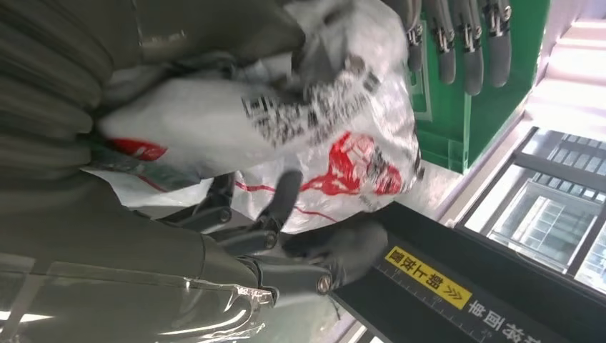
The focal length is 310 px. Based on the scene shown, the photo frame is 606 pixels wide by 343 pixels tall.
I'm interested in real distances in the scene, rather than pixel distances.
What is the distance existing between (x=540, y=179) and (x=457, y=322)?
13.378ft

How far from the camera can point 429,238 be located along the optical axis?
1.189ft

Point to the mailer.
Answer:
[286, 121]

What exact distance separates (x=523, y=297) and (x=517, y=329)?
3.2cm

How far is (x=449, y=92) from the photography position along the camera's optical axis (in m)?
0.460

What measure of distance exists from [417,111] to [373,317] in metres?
0.362

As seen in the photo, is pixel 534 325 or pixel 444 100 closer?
pixel 534 325

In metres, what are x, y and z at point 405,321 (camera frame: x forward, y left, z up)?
(0.309, -0.105, -0.148)

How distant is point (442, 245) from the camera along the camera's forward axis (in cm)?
35.2

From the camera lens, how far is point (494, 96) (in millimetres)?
611

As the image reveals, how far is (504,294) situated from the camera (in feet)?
0.983

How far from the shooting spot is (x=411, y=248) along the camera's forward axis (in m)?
0.361

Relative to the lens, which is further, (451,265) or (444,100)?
(444,100)

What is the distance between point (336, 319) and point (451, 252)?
17.58 inches

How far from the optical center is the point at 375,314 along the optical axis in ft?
1.062

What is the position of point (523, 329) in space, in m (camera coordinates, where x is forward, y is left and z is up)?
(0.275, -0.200, -0.140)

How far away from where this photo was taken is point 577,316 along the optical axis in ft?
0.888
